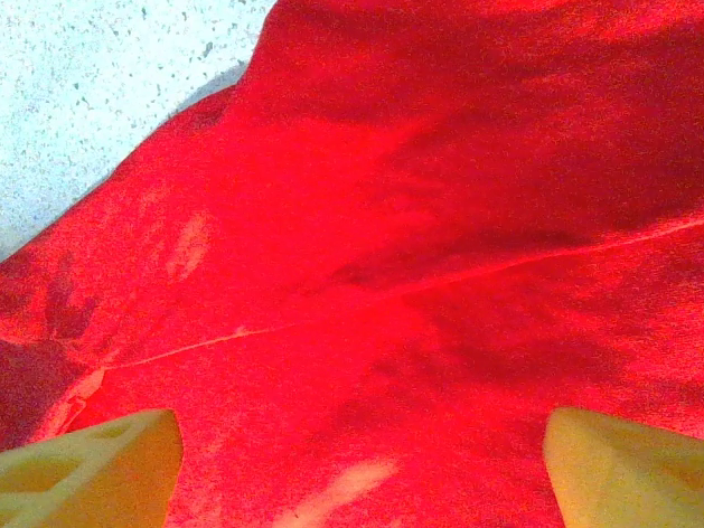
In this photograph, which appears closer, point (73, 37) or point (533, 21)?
point (533, 21)

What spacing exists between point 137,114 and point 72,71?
62 mm

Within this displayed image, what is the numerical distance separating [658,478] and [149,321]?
23.5 centimetres

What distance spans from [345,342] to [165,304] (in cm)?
10.9

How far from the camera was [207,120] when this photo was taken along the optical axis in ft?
0.567

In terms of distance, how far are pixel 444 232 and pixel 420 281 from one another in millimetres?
20

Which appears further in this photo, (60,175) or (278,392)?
(60,175)

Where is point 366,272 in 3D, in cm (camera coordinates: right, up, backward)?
(0.5, -0.3, -16.1)

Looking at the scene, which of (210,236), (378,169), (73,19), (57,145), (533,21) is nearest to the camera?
(533,21)

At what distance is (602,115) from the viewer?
0.115 m

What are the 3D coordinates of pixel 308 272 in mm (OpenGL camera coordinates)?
(-17, -3, -175)

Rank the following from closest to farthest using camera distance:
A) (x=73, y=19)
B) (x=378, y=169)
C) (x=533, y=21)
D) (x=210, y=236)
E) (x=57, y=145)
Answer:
(x=533, y=21), (x=378, y=169), (x=210, y=236), (x=73, y=19), (x=57, y=145)

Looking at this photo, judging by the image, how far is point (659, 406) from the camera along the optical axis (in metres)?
0.121

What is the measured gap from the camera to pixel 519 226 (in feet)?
0.426

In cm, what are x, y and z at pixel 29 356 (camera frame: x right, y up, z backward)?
(-22.9, -6.6, -30.9)

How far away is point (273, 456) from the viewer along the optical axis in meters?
0.212

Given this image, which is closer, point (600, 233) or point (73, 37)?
point (600, 233)

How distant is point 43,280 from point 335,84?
0.252m

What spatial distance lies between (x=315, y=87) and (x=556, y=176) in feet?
0.275

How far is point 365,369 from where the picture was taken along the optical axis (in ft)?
0.566

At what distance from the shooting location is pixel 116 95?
22.7 centimetres

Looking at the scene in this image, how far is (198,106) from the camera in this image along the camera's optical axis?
17.4 cm

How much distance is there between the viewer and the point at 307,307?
0.180 m
